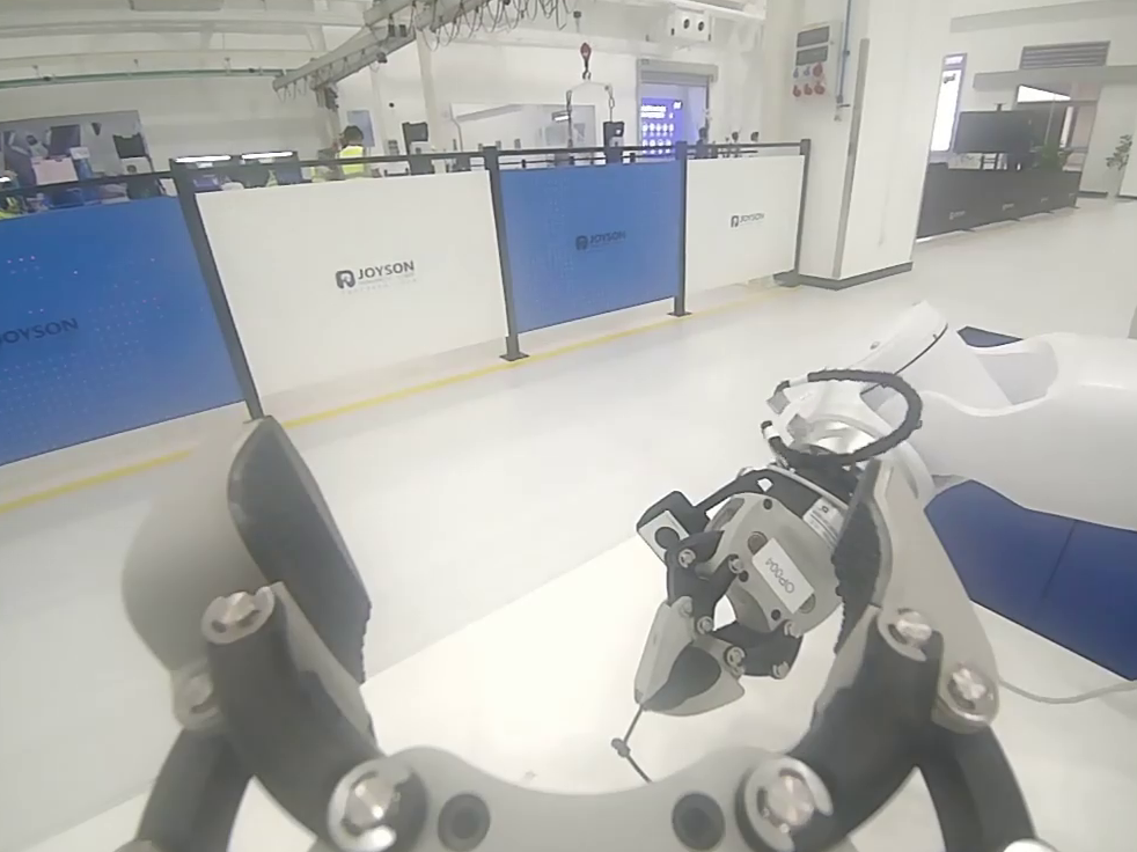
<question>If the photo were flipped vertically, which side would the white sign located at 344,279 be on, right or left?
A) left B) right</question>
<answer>A</answer>
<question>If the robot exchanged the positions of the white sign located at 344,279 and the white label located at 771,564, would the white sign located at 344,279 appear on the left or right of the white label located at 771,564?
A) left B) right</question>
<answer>B</answer>
